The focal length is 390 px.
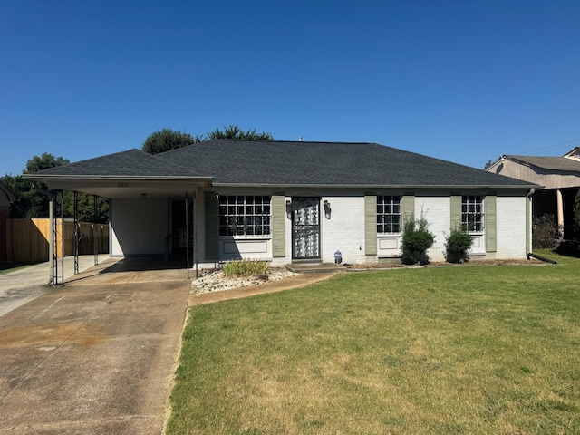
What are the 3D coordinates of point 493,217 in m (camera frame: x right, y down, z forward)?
(7.54, -0.02, 14.47)

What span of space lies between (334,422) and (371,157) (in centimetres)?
1427

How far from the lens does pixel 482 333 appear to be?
5.50 meters

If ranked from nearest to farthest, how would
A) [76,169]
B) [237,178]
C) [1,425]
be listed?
[1,425], [76,169], [237,178]

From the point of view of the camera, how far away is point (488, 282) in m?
9.50

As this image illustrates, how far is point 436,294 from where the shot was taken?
8148 millimetres

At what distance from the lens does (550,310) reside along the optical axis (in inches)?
262

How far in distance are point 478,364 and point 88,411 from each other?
411 centimetres

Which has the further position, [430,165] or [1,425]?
[430,165]

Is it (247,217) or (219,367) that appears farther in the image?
(247,217)

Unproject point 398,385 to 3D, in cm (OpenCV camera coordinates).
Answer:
(111, 172, 398)

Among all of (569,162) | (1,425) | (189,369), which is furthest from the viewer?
(569,162)

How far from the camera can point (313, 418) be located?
11.2ft

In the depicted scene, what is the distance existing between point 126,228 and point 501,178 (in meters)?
15.1

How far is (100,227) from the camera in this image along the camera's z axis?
21453 mm

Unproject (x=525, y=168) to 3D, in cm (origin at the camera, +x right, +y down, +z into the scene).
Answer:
(1579, -332, 2620)

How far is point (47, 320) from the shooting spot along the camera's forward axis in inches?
276

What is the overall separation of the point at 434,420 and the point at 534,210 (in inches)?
919

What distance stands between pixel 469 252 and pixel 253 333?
11.2 m

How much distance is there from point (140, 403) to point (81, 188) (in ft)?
27.0

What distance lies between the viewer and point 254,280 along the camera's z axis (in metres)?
10.4

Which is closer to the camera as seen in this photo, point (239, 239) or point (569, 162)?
point (239, 239)

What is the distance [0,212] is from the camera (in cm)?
1756
